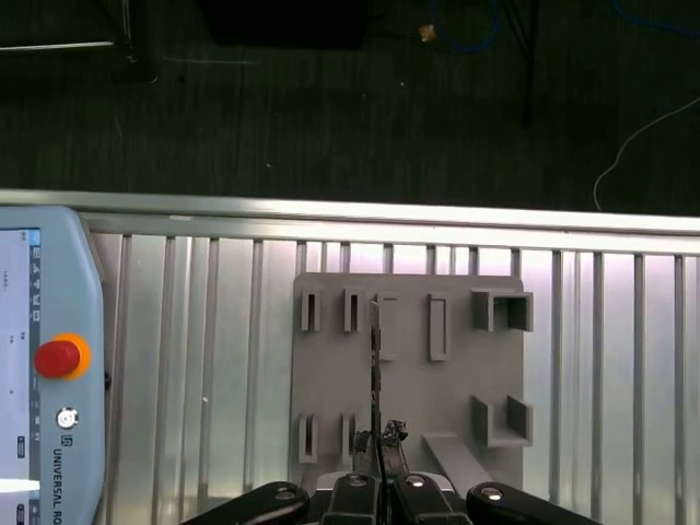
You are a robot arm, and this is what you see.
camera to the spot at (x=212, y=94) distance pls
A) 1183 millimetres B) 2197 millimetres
A) 1183 millimetres
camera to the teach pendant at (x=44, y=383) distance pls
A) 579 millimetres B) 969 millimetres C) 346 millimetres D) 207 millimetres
C) 346 millimetres
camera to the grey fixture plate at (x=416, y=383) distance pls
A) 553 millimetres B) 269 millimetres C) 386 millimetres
C) 386 millimetres
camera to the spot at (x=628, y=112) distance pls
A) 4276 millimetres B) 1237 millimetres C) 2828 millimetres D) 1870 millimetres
B) 1237 millimetres
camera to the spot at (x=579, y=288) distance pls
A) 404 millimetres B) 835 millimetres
A) 404 millimetres
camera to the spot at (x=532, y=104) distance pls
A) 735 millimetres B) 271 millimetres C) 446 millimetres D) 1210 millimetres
D) 1210 millimetres
